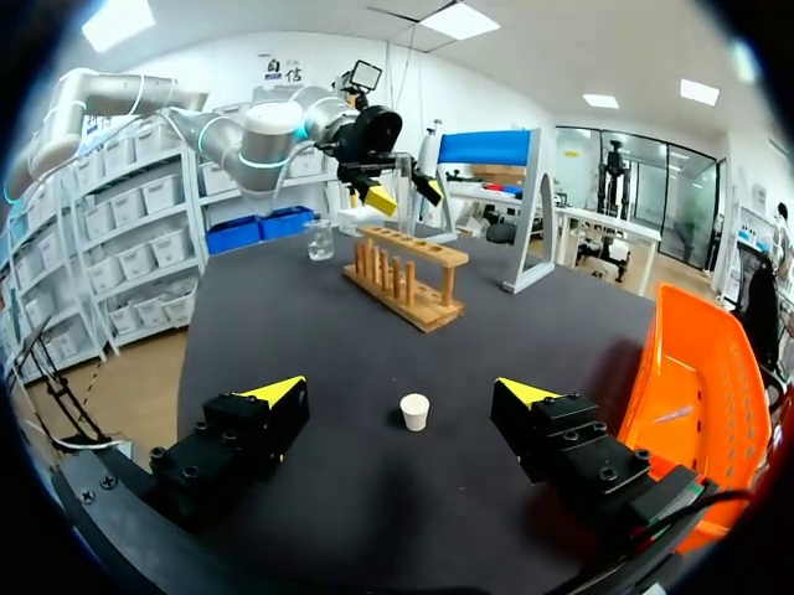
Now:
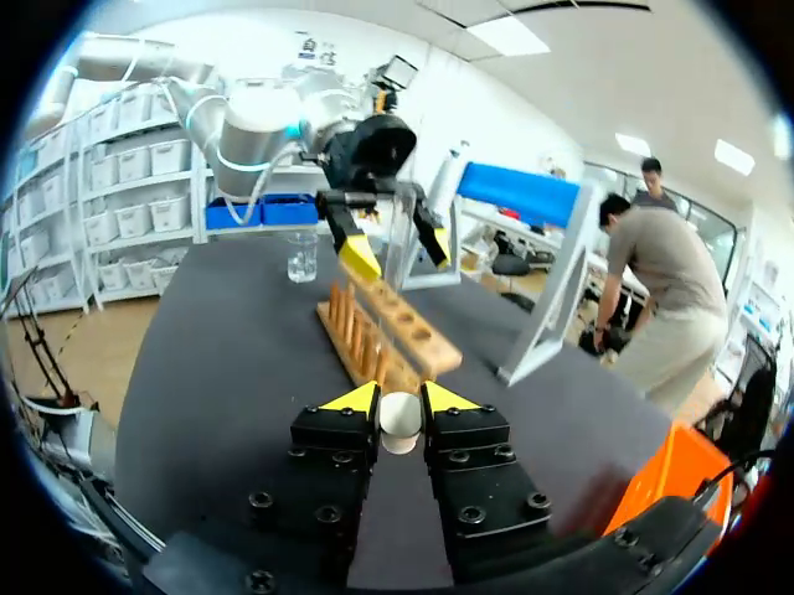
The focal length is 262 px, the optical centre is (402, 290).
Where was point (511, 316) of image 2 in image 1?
[502, 252]
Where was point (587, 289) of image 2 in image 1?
[582, 243]
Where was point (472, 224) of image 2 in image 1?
[461, 206]
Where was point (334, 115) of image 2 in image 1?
[334, 115]
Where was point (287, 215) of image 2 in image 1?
[284, 227]
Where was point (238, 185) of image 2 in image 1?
[263, 181]
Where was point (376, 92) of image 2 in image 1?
[346, 97]
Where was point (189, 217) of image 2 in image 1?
[190, 247]
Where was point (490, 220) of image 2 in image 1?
[476, 196]
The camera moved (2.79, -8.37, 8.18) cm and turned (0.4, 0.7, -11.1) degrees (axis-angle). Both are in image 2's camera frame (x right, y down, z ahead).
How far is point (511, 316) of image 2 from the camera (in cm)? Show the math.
Same point in image 1: (502, 252)
Lens distortion: small
Without the rotation = (502, 252) rotated by (-0.4, -0.7, 11.1) degrees = (504, 274)
Shift in y = 274 − 316 = -42 px
Pixels from centre = 274 − 290 = -16 px
Depth = (focal length × move down − pixels from centre × move ahead) / shift = (262 × (-8.37) − (-16) × 8.18) / (-42) = (-2192.94 − (-130.88)) / (-42) = -2062.06 / (-42) = 49.1 cm
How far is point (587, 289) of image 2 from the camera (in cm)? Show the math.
Same point in image 1: (582, 243)
Lens distortion: too large to triangulate
Depth ≈ 264.3 cm
